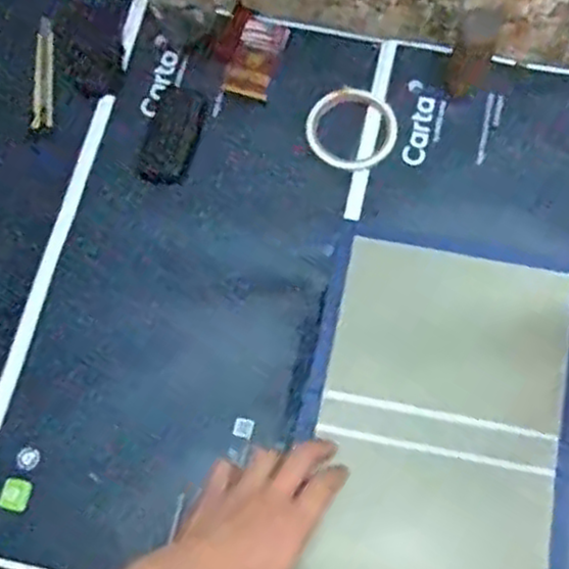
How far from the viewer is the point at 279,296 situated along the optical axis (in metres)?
0.806

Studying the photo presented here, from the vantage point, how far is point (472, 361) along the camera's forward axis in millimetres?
563

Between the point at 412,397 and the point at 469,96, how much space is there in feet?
1.359

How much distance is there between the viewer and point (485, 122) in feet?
2.703

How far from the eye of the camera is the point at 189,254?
0.810 m

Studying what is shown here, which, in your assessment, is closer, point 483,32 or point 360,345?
point 360,345

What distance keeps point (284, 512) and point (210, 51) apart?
55.5 cm

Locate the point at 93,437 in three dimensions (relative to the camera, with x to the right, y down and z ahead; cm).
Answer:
(-18.7, 15.0, 75.1)

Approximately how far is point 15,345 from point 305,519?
1.239ft

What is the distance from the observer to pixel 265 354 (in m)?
0.800

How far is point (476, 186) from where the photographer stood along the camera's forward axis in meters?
0.799

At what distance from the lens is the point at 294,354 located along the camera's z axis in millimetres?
800

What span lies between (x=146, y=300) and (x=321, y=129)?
0.265m

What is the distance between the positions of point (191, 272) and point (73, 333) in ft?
0.442

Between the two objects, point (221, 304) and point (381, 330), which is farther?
point (221, 304)

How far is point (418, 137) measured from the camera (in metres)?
0.819

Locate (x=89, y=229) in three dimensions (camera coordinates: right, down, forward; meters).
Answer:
(-0.205, -0.058, 0.805)

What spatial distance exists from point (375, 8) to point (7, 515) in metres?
0.651

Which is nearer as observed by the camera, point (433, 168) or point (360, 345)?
point (360, 345)

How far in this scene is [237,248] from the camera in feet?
2.673

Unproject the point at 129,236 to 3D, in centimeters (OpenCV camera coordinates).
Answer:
(-16.4, -5.1, 80.8)
